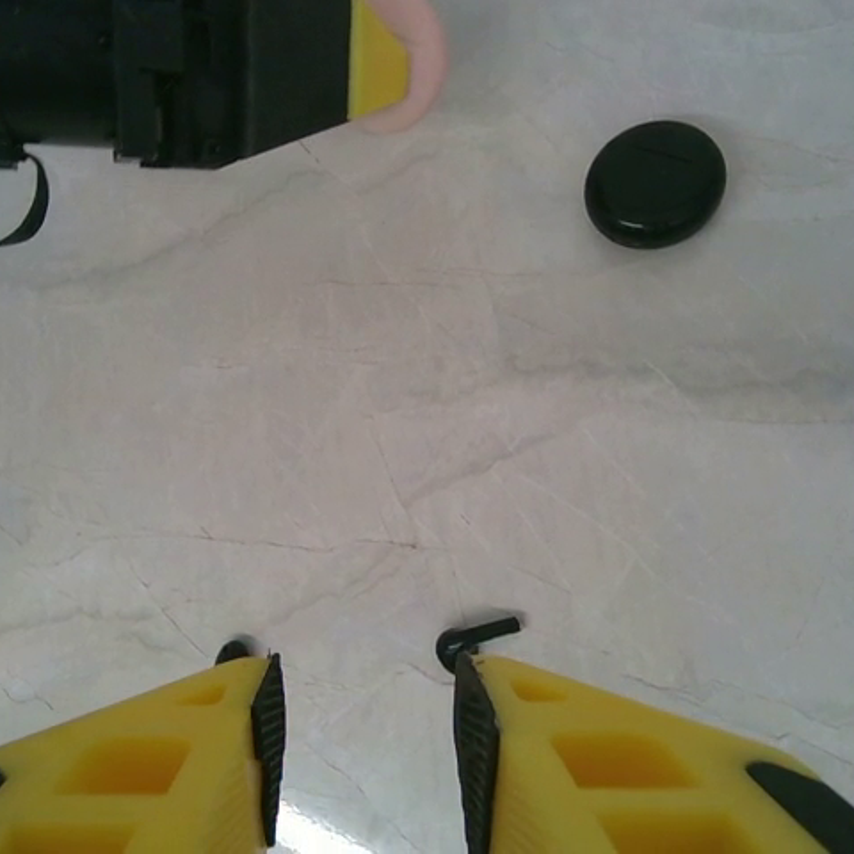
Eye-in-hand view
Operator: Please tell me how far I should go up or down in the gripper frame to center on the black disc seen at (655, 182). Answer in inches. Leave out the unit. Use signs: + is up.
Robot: 1.6
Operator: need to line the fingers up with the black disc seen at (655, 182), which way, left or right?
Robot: right
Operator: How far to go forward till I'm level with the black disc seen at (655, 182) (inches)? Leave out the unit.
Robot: 8.0
